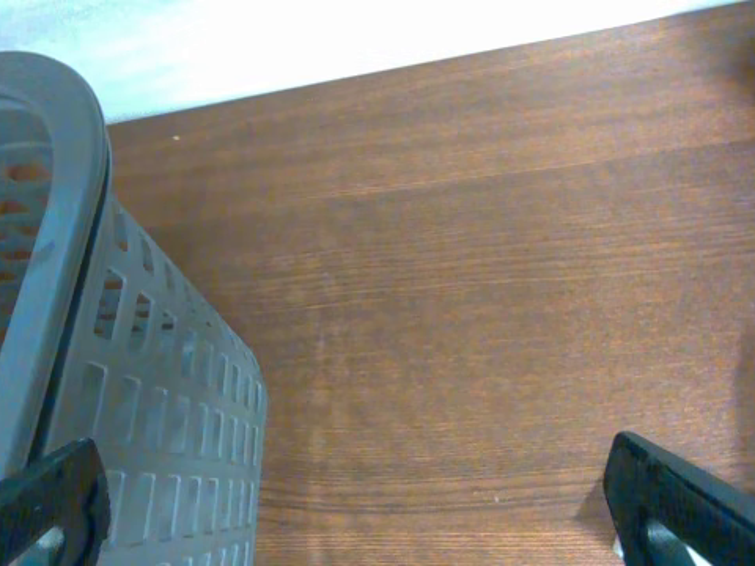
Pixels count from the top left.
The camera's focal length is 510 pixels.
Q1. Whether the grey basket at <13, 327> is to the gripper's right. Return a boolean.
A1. False

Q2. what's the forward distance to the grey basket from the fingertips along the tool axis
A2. Approximately 0.051 m

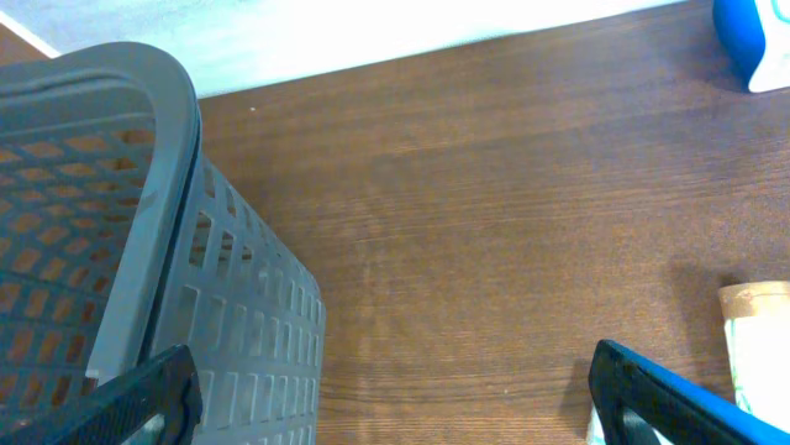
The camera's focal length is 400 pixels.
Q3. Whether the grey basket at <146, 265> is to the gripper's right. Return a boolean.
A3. False

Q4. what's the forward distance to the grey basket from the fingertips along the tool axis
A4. Approximately 0.050 m

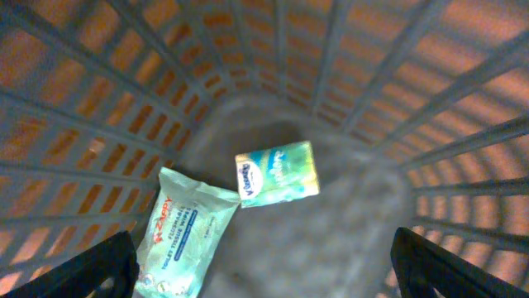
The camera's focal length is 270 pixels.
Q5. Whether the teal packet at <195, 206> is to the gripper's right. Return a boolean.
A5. False

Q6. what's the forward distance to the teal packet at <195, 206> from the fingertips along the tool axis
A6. Approximately 0.138 m

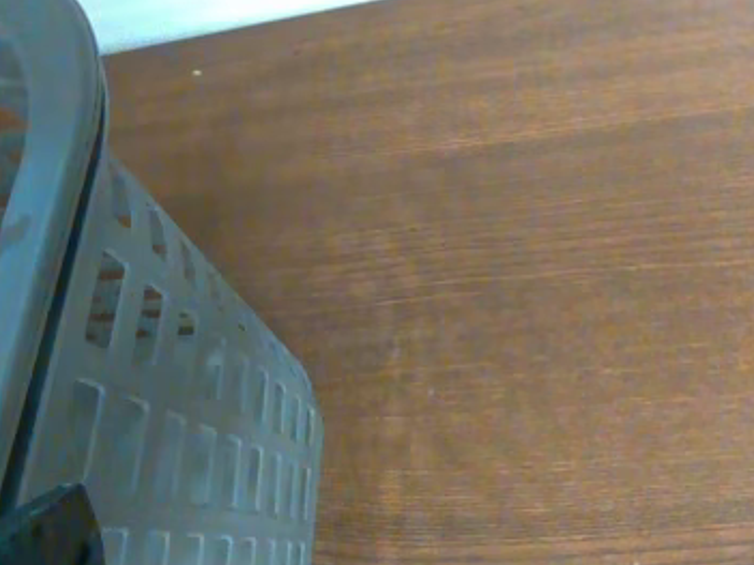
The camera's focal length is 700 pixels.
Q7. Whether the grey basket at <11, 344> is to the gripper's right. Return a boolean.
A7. False

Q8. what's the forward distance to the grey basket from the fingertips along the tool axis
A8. Approximately 0.049 m

